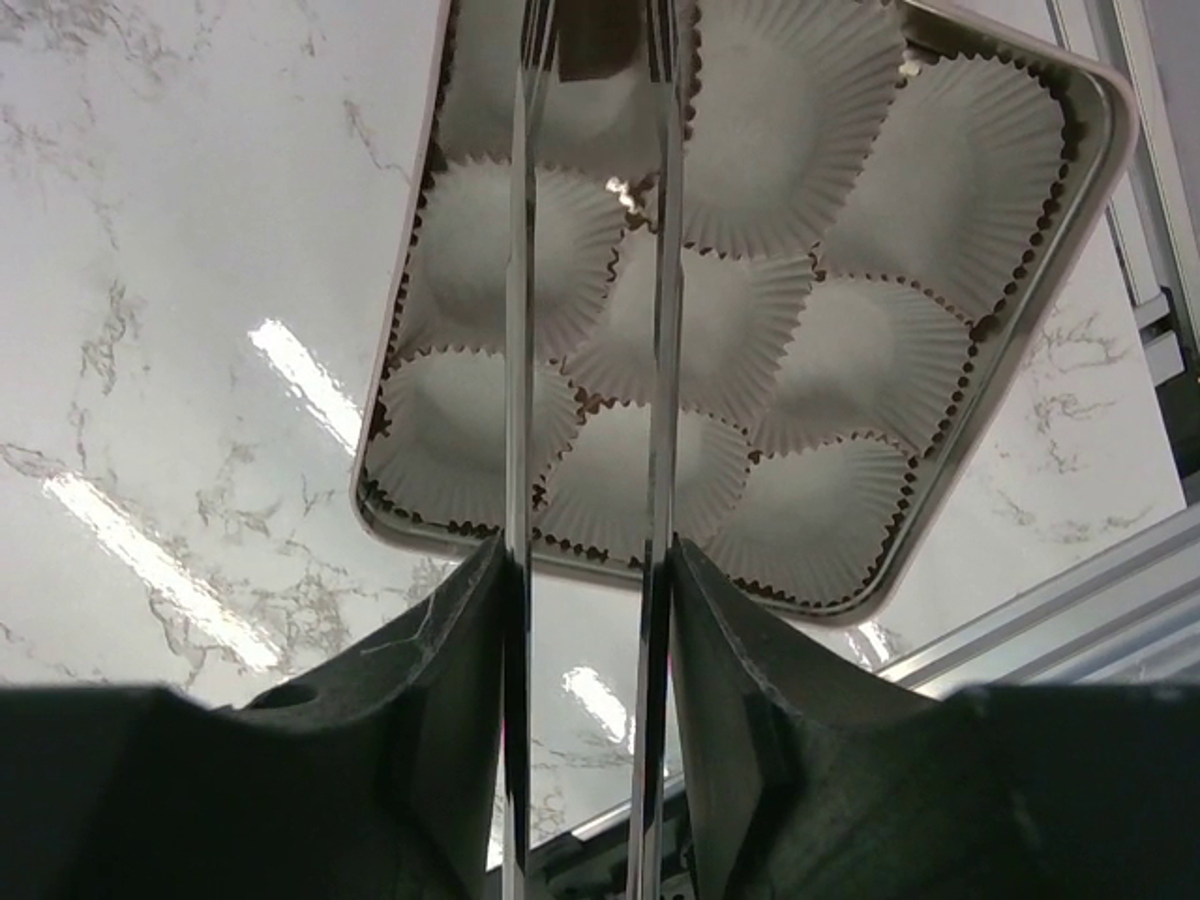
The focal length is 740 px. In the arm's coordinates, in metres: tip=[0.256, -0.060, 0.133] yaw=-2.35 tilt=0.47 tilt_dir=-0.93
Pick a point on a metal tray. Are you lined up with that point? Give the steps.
Metal tray: at (1094, 94)
Going straight down, the gripper lands at: (566, 408)
Gap right in the image ≈ 0.146 m
Gap up in the image ≈ 0.089 m
Image right, in the arm's axes = (cos(yaw), sin(yaw)) = (cos(-2.35), sin(-2.35)) = (-0.703, -0.711)
Image up, in the arm's axes = (-sin(yaw), cos(yaw)) = (0.711, -0.703)
Move = gap right · image right + gap up · image up = 0.146 · (-0.703, -0.711) + 0.089 · (0.711, -0.703) = (-0.039, -0.166) m
Target = tip + move = (0.256, -0.060) + (-0.039, -0.166) = (0.217, -0.226) m
Distance to move = √((-0.039)² + (-0.166)²) = 0.171 m
Lined up (within 0.02 m)? 0.171 ≥ 0.02, so no
